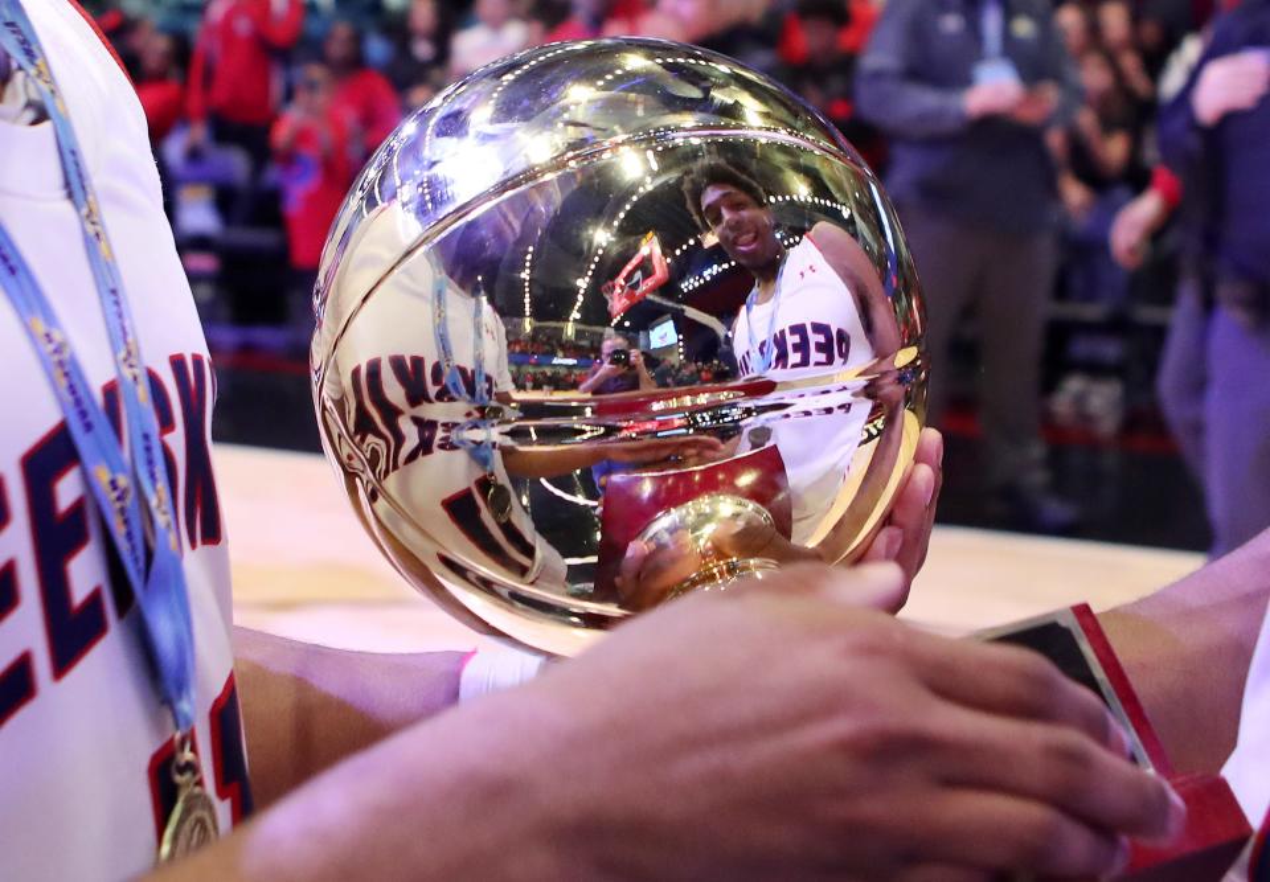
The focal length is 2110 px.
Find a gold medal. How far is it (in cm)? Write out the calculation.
Position in the image: (188, 809)
Endpoints: (185, 856), (188, 739)
Size in the image = √((188 - 185)² + (856 - 739)²) = 117 px
True size ≈ 5.0 cm
Distance from the camera = focal length × true size / size in the image = 2110 × 5.0 / 117 = 90.2 cm
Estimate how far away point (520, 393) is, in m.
0.856
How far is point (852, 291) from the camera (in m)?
0.881
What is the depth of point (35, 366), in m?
0.855
